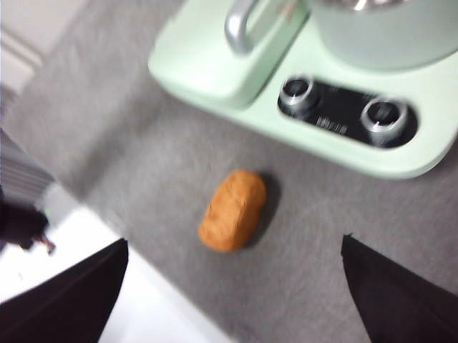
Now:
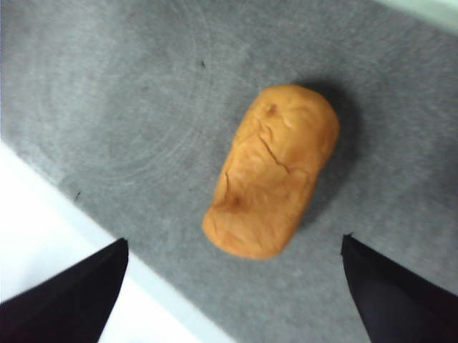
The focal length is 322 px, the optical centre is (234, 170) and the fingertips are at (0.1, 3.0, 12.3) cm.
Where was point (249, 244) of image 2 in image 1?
[218, 236]
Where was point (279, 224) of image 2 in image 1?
[231, 225]
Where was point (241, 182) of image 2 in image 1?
[217, 207]
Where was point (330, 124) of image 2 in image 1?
[261, 187]
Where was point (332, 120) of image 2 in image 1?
[262, 186]
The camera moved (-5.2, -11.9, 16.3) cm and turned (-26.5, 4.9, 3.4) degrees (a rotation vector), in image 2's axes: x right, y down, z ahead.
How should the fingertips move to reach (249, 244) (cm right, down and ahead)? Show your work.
Match in image 1: (218, 236)
Lens distortion: small
Corrected for the turn = (218, 236) rotated by (26.5, -4.9, -3.4) degrees = (189, 86)
Disparity in y = 86 - 244 = -158 px
Pixels from centre = 86 - 170 = -84 px
Depth = (focal length * move down - pixels from centre * move ahead) / disparity = (322 * (-11.9) - (-84) * 16.3) / (-158) = (-3831.8 - (-1369.2)) / (-158) = -2462.6 / (-158) = 15.6 cm
Right of the camera = (x - centre x) * depth / focal length = (249 - 234) * 15.6 / 322 = 0.7 cm
Down from the camera = (y - centre y) * depth / focal length = (244 - 170) * 15.6 / 322 = 3.6 cm
From the fingertips = (right, down, depth) - fingertips = (0.7, 3.6, 15.6) - (0.1, 3.0, 12.3) = (0.6, 0.6, 3.3) cm
Would closing now pinch that exact spot? no
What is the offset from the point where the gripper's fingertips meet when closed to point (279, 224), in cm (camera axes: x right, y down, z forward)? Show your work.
Match in image 1: (231, 225)
Lens distortion: small
Corrected for the turn = (231, 225) rotated by (26.5, -4.9, -3.4) degrees = (201, 74)
Disparity in y = 74 - 224 = -150 px
Pixels from centre = 74 - 170 = -96 px
Depth = (focal length * move down - pixels from centre * move ahead) / disparity = (322 * (-11.9) - (-96) * 16.3) / (-150) = (-3831.8 - (-1564.8)) / (-150) = -2267 / (-150) = 15.1 cm
Right of the camera = (x - centre x) * depth / focal length = (279 - 234) * 15.1 / 322 = 2.1 cm
Down from the camera = (y - centre y) * depth / focal length = (224 - 170) * 15.1 / 322 = 2.5 cm
From the fingertips = (right, down, depth) - fingertips = (2.1, 2.5, 15.1) - (0.1, 3.0, 12.3) = (2.0, -0.5, 2.8) cm
Would closing now pinch that exact spot? no
